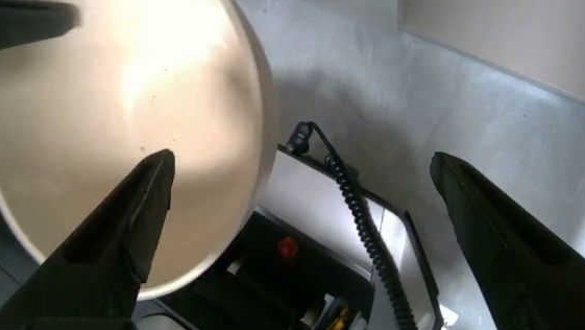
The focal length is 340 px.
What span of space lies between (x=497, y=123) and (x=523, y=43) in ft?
0.51

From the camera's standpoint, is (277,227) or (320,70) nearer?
(277,227)

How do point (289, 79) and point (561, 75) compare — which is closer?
point (561, 75)

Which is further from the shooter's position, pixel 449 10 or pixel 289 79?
pixel 289 79

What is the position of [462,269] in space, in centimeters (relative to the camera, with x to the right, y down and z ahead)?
(31.8, 19.7, 64.9)

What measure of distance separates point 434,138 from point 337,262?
1.031ft

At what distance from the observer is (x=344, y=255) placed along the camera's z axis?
478mm

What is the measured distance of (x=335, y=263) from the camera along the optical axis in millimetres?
489

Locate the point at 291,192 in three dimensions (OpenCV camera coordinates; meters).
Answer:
(-0.001, 0.041, 0.502)

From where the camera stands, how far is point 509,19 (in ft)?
1.59

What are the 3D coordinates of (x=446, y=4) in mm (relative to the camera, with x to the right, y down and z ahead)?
(227, -235, 513)

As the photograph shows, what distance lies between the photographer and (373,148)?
0.69 meters

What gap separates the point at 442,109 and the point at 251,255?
0.43 metres

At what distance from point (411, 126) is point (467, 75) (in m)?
0.12

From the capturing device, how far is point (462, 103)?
61.7cm

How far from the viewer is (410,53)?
2.085 ft

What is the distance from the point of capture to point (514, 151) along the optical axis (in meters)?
0.59

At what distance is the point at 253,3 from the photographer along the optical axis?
28.96 inches

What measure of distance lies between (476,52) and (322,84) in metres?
0.29

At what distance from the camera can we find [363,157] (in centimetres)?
69.5

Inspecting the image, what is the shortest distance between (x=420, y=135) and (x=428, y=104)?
0.186ft
